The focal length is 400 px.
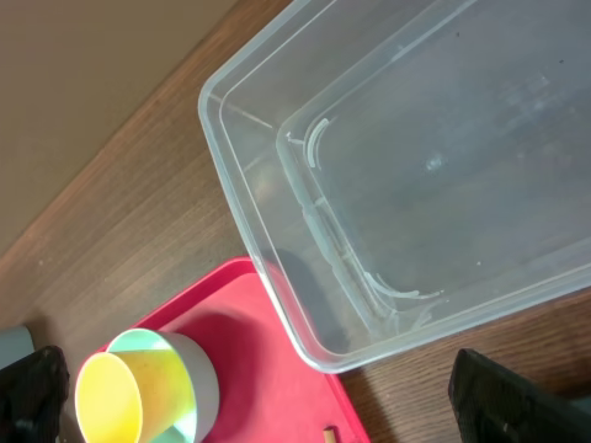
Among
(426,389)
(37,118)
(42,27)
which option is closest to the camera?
(426,389)

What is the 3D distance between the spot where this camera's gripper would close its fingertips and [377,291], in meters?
0.203

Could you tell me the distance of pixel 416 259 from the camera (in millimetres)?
277

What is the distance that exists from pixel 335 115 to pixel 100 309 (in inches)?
12.85

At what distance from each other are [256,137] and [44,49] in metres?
0.198

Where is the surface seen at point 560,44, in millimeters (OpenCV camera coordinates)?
(156, -104, 249)

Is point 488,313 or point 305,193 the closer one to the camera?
point 488,313

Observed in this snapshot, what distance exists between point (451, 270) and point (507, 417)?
0.199 m

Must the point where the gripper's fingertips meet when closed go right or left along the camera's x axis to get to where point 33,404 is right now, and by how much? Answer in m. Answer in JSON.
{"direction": "left", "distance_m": 0.044}

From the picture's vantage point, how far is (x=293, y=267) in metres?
0.312

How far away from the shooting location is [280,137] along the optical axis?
31.8cm

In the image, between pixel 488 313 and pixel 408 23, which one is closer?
pixel 488 313

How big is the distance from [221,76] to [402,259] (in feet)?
0.554

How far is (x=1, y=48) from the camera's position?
289mm

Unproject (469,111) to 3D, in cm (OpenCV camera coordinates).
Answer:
(11.2, -7.1, 26.9)

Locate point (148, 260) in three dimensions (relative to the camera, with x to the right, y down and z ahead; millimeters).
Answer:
(-150, 40, 396)

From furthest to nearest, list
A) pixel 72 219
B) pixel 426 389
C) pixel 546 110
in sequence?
pixel 72 219 → pixel 426 389 → pixel 546 110

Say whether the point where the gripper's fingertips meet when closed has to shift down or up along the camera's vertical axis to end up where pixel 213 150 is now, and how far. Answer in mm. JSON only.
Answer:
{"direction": "up", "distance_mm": 77}

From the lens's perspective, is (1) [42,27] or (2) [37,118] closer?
(1) [42,27]

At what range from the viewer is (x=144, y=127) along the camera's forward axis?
0.411m

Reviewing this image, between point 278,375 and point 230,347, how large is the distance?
50 mm

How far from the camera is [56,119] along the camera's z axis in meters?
0.377

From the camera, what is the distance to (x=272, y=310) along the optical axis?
32.3 centimetres

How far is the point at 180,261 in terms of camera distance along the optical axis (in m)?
0.377

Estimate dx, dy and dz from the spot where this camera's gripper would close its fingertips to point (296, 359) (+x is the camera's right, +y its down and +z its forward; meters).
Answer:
(0.009, 0.073, 0.217)

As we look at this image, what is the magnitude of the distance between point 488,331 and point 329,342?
108 mm

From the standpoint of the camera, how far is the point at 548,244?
9.66 inches
